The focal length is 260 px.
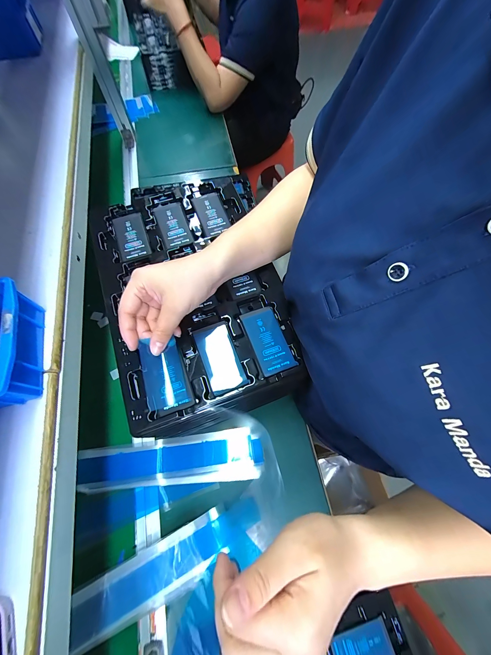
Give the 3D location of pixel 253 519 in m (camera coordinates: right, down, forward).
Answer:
(0.014, 0.330, 0.440)

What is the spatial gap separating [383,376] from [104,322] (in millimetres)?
586

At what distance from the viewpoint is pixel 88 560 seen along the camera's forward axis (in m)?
0.418

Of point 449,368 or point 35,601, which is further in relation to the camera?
point 35,601

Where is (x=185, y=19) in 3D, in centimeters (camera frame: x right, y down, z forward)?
(-19.9, -102.0, 84.7)

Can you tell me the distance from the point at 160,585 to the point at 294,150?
4.943 ft

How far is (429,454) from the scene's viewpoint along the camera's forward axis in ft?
0.550

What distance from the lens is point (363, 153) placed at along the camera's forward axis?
0.613 feet

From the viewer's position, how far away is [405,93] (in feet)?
0.523

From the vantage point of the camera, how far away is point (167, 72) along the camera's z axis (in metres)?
0.881

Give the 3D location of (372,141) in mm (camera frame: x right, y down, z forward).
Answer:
(90, -131, 180)

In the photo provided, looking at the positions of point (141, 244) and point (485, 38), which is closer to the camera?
point (485, 38)

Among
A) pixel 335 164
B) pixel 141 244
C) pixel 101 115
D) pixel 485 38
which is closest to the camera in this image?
pixel 485 38

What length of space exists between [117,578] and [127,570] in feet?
0.054

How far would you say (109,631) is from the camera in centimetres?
36.8

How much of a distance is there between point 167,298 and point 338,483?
1.021 metres

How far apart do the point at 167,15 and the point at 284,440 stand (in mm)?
1235

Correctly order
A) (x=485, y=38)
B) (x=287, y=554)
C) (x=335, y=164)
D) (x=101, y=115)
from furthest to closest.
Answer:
(x=101, y=115)
(x=335, y=164)
(x=287, y=554)
(x=485, y=38)

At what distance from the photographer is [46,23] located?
61.9 cm

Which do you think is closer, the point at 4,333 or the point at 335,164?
the point at 335,164

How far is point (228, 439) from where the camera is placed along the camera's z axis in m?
0.492

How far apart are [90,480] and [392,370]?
0.532 metres

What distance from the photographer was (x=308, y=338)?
24.2cm
